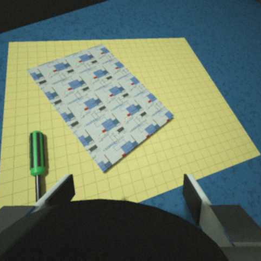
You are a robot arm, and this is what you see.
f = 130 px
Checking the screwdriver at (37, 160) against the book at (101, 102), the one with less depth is the screwdriver.
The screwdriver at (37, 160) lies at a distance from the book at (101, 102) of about 13.1 cm.
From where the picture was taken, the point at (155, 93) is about 28.4 cm away.
